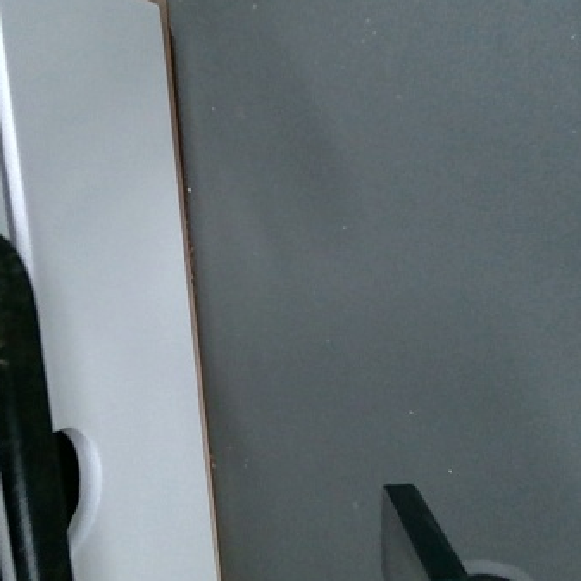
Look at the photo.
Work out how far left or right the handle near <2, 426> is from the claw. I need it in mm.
left 38
